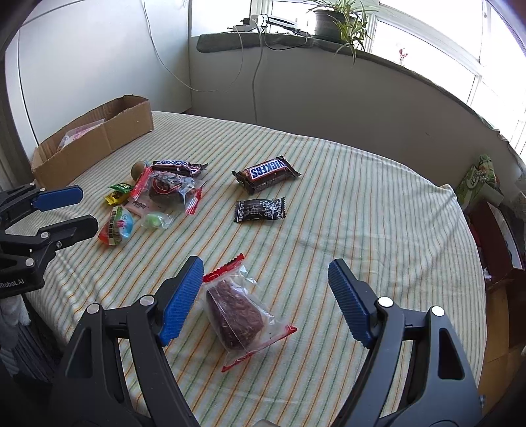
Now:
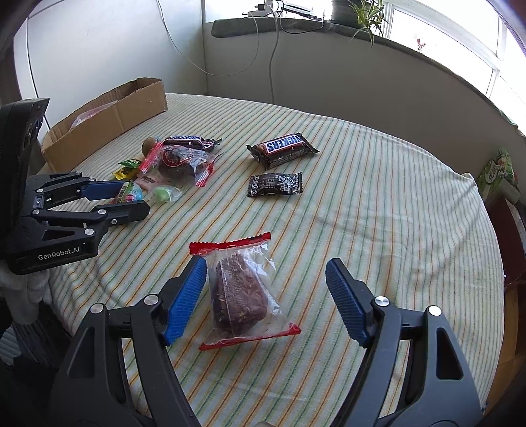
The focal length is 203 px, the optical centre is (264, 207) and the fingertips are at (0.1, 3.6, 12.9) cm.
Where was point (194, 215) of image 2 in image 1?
[185, 241]
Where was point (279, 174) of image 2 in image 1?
[263, 200]
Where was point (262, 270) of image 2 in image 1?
[250, 293]
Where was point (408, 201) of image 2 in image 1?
[386, 219]
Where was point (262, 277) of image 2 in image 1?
[252, 297]
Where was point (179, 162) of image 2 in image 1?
[170, 190]
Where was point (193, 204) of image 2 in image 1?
[184, 230]
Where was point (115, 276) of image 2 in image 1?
[115, 300]
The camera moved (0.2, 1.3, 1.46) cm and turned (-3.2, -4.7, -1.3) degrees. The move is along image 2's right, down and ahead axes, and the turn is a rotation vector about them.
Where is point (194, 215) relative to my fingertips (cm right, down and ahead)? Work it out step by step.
In image 1: (185, 241)
Lens distortion: too large to triangulate
Estimated depth ≈ 17.0 cm
Right of the camera ≈ -6.1 cm
Down from the camera ≈ 0.8 cm
From the fingertips = (right, down, depth) - fingertips = (-6.1, 0.8, 17.0) - (0.1, 3.6, 12.9) = (-6.2, -2.8, 4.1) cm
Between the fingers? no
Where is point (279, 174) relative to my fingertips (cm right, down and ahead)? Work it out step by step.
In image 1: (263, 200)
Lens distortion: small
With the camera's turn undone = (263, 200) rotated by (3.2, 4.7, 1.3) degrees = (280, 189)
Shift in y = 189 - 174 = 15 px
Pixels from centre = 189 - 207 = -18 px
Depth = (focal length · move down - pixels from centre · move ahead) / shift = (203 · 1.3 - (-18) · 1.46) / 15 = (263.9 - (-26.28)) / 15 = 290.18 / 15 = 19.3 cm
Right of the camera = (x - centre x) · depth / focal length = (279 - 264) · 19.3 / 203 = 1.4 cm
Down from the camera = (y - centre y) · depth / focal length = (174 - 207) · 19.3 / 203 = -3.1 cm
From the fingertips = (right, down, depth) - fingertips = (1.4, -3.1, 19.3) - (0.1, 3.6, 12.9) = (1.3, -6.7, 6.4) cm
Between the fingers? no
